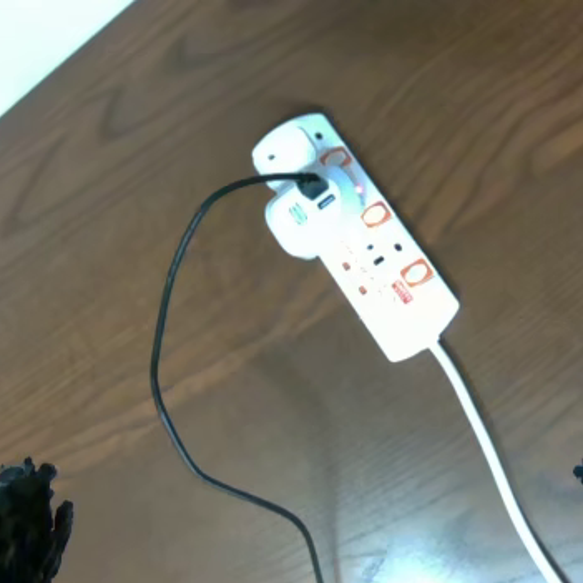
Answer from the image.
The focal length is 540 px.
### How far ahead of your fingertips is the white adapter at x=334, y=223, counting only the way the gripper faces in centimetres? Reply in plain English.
The forward offset of the white adapter at x=334, y=223 from the gripper's fingertips along the gripper's axis is 29.8 cm.

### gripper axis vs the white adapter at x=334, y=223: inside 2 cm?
No.

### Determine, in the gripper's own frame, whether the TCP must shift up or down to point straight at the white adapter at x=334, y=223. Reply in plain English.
In the gripper frame, the vertical direction toward the white adapter at x=334, y=223 is down.

